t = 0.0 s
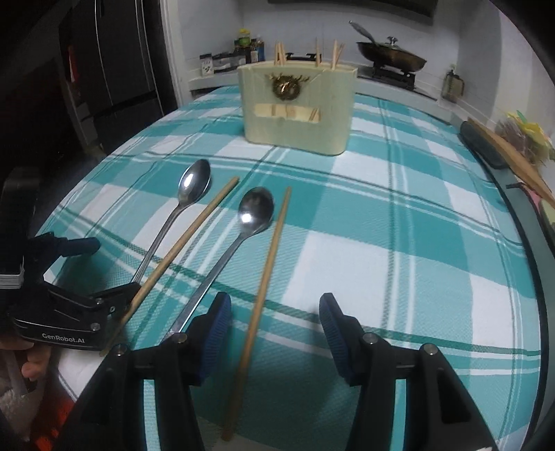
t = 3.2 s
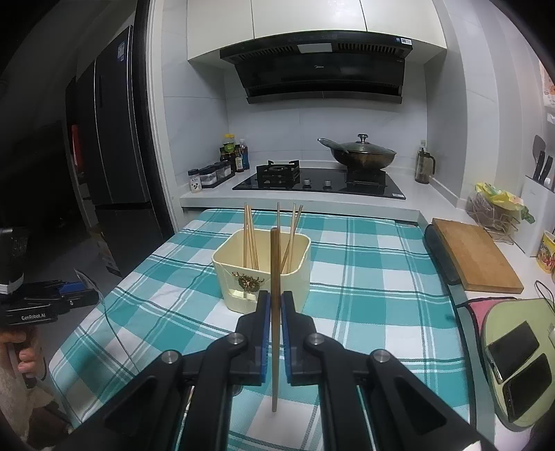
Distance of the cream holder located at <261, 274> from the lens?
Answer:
~0.329 meters.
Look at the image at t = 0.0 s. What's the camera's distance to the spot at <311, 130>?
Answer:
~0.256 meters.
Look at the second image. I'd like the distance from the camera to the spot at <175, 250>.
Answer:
~0.638 meters.
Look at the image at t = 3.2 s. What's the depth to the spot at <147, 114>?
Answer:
~0.685 meters.
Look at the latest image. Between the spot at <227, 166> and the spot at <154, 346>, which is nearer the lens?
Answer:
The spot at <154, 346>.
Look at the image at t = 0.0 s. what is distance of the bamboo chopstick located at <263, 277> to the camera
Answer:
~0.163 meters.
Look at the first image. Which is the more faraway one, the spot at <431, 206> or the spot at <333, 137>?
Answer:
The spot at <333, 137>.
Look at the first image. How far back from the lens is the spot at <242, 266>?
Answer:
~0.172 meters.
